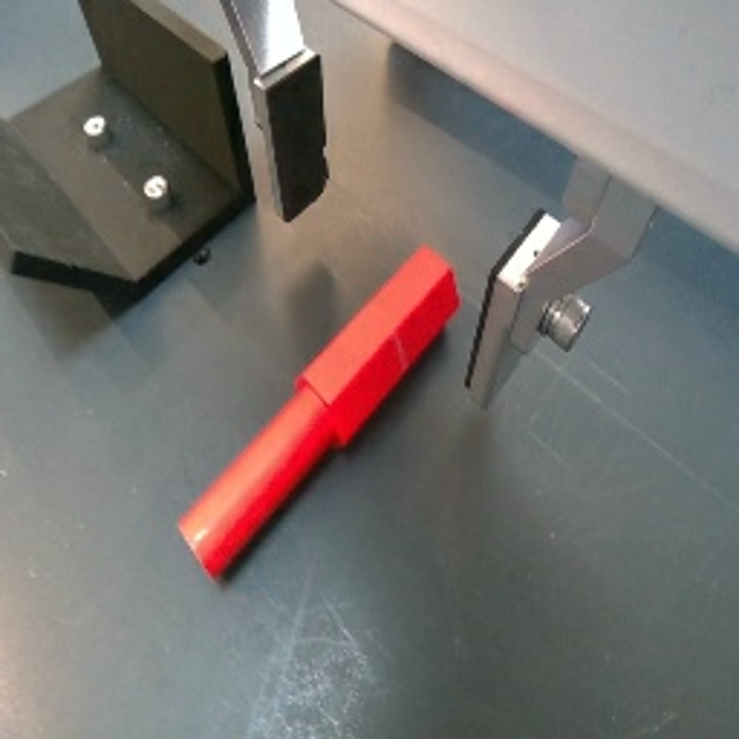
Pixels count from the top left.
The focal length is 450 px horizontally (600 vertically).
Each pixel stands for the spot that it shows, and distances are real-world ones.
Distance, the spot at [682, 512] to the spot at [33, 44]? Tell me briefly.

About 0.354 m, straight-line.

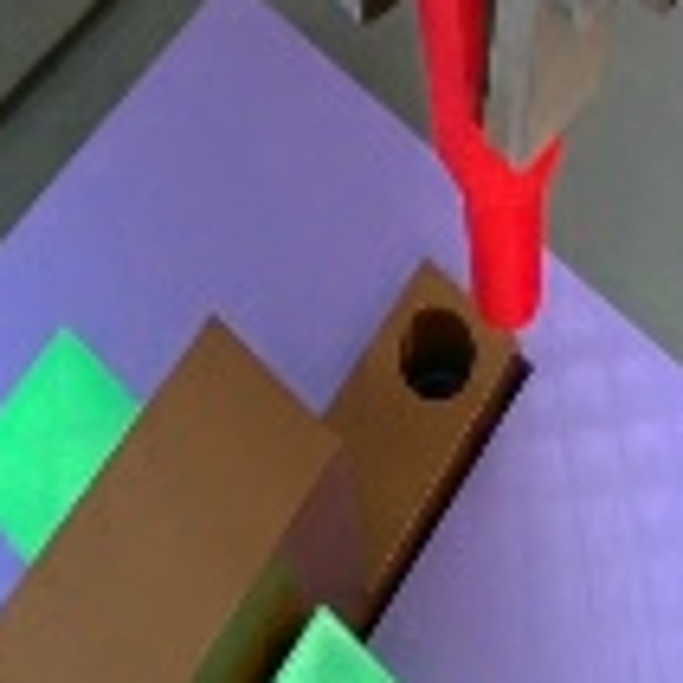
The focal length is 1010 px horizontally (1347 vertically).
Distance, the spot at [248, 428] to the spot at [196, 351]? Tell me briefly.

About 0.015 m, straight-line.

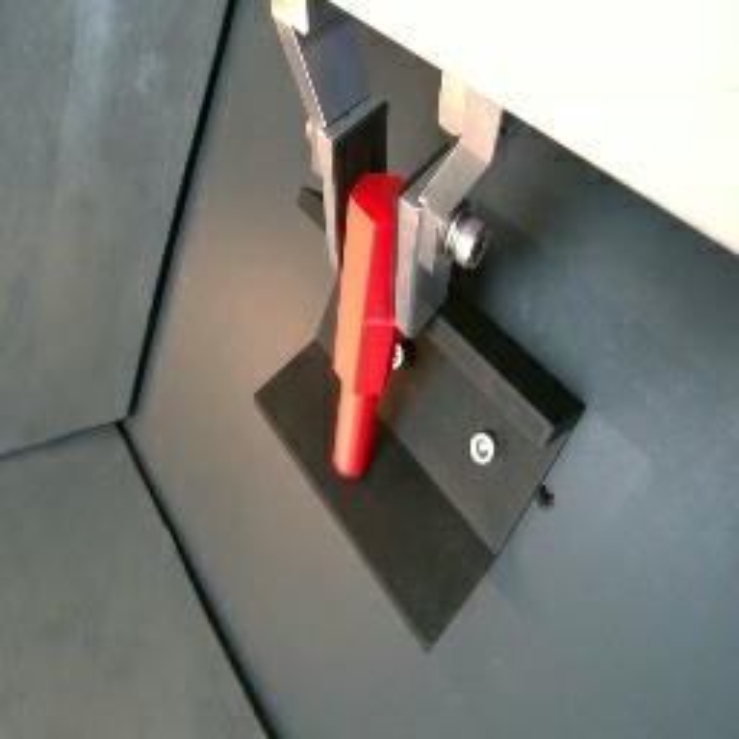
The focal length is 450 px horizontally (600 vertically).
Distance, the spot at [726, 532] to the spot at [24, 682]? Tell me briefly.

About 0.396 m, straight-line.

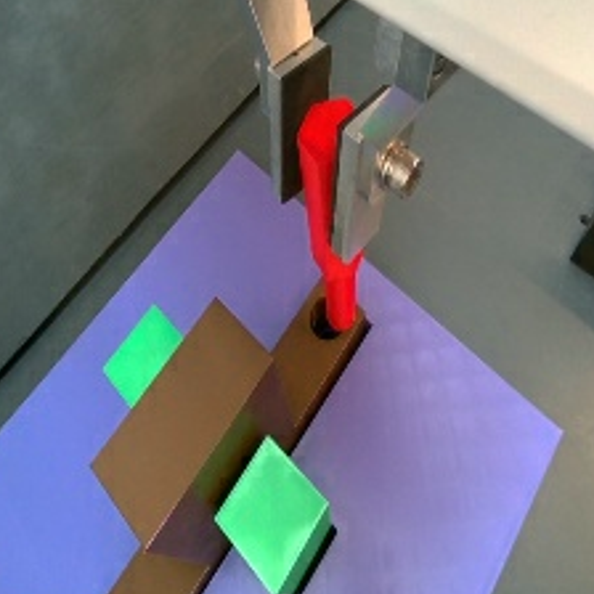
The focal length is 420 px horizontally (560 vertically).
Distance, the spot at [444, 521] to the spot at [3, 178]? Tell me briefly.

About 0.323 m, straight-line.

